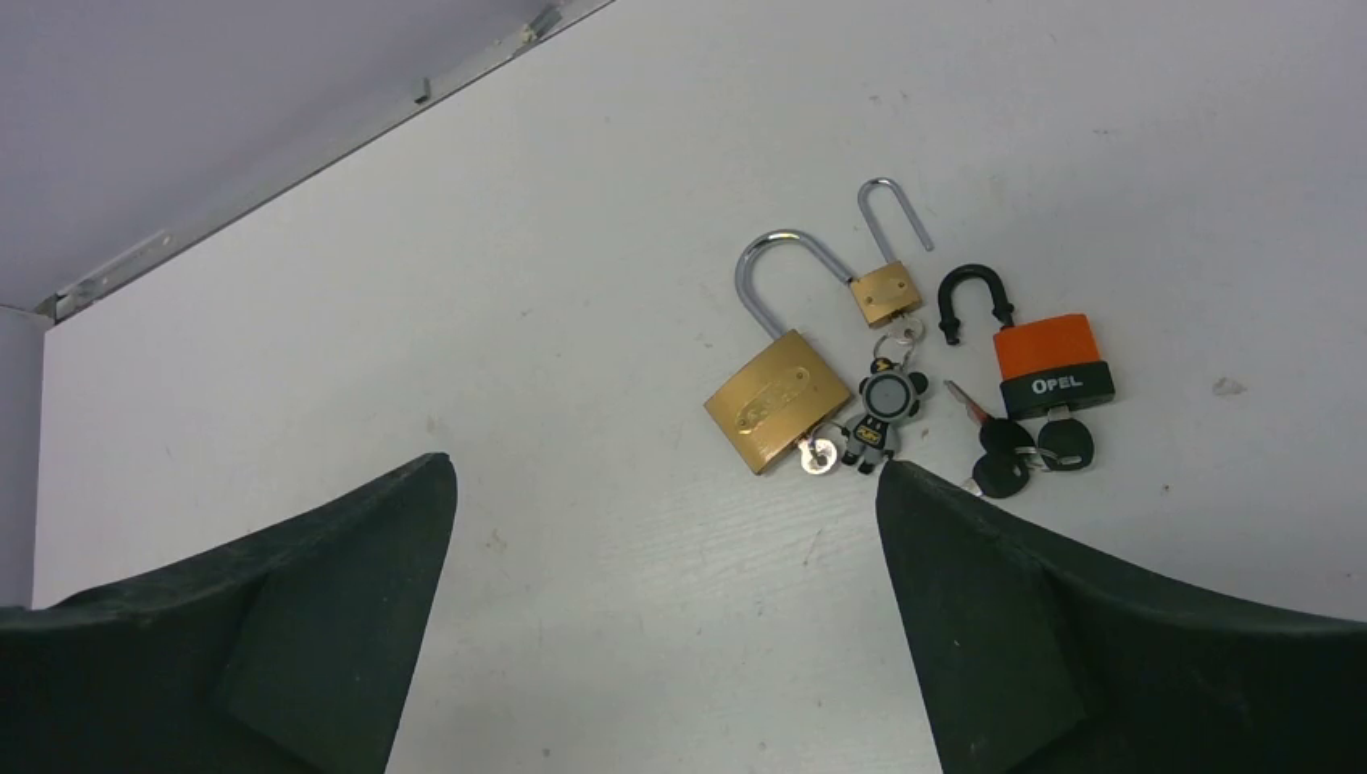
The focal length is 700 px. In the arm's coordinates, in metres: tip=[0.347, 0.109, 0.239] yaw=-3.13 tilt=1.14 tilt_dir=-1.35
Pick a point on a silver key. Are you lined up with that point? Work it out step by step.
Silver key: at (818, 457)
Going straight down, the gripper lands at: (857, 513)
Gap right in the picture ≈ -0.019 m
Gap up in the picture ≈ 0.030 m
Picture right, in the arm's axes = (cos(yaw), sin(yaw)) = (cos(-3.13), sin(-3.13)) = (-1.000, -0.012)
Picture up, in the arm's axes = (-sin(yaw), cos(yaw)) = (0.012, -1.000)
Move = gap right * picture right + gap up * picture up = -0.019 * (-1.000, -0.012) + 0.030 * (0.012, -1.000) = (0.019, -0.030) m
New position = tip + move = (0.347, 0.109) + (0.019, -0.030) = (0.366, 0.079) m
Length of the move = sqrt(0.019^2 + (-0.030)^2) = 0.036 m
Lined up (within 0.02 m)? 0.036 >= 0.02, so no
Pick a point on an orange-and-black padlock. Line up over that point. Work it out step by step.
Orange-and-black padlock: at (1053, 365)
Going straight down, the gripper lands at: (857, 513)
Gap right in the picture ≈ 0.097 m
Gap up in the picture ≈ 0.065 m
Picture right, in the arm's axes = (cos(yaw), sin(yaw)) = (cos(-3.13), sin(-3.13)) = (-1.000, -0.012)
Picture up, in the arm's axes = (-sin(yaw), cos(yaw)) = (0.012, -1.000)
Move = gap right * picture right + gap up * picture up = 0.097 * (-1.000, -0.012) + 0.065 * (0.012, -1.000) = (-0.096, -0.066) m
New position = tip + move = (0.347, 0.109) + (-0.096, -0.066) = (0.251, 0.043) m
Length of the move = sqrt((-0.096)^2 + (-0.066)^2) = 0.116 m
Lined up before moving (within 0.02 m)? 0.116 >= 0.02, so no
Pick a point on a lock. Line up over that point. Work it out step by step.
Lock: at (779, 402)
Going straight down, the gripper lands at: (857, 513)
Gap right in the picture ≈ -0.036 m
Gap up in the picture ≈ 0.059 m
Picture right, in the arm's axes = (cos(yaw), sin(yaw)) = (cos(-3.13), sin(-3.13)) = (-1.000, -0.012)
Picture up, in the arm's axes = (-sin(yaw), cos(yaw)) = (0.012, -1.000)
Move = gap right * picture right + gap up * picture up = -0.036 * (-1.000, -0.012) + 0.059 * (0.012, -1.000) = (0.037, -0.059) m
New position = tip + move = (0.347, 0.109) + (0.037, -0.059) = (0.384, 0.050) m
Length of the move = sqrt(0.037^2 + (-0.059)^2) = 0.070 m
Lined up before moving (within 0.02 m)? 0.070 >= 0.02, so no
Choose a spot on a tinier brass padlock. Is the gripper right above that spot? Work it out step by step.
Tinier brass padlock: at (885, 294)
Going straight down, the gripper lands at: (857, 513)
Gap right in the picture ≈ 0.022 m
Gap up in the picture ≈ 0.114 m
Picture right, in the arm's axes = (cos(yaw), sin(yaw)) = (cos(-3.13), sin(-3.13)) = (-1.000, -0.012)
Picture up, in the arm's axes = (-sin(yaw), cos(yaw)) = (0.012, -1.000)
Move = gap right * picture right + gap up * picture up = 0.022 * (-1.000, -0.012) + 0.114 * (0.012, -1.000) = (-0.021, -0.114) m
New position = tip + move = (0.347, 0.109) + (-0.021, -0.114) = (0.326, -0.005) m
Length of the move = sqrt((-0.021)^2 + (-0.114)^2) = 0.116 m
Lined up (within 0.02 m)? 0.116 >= 0.02, so no
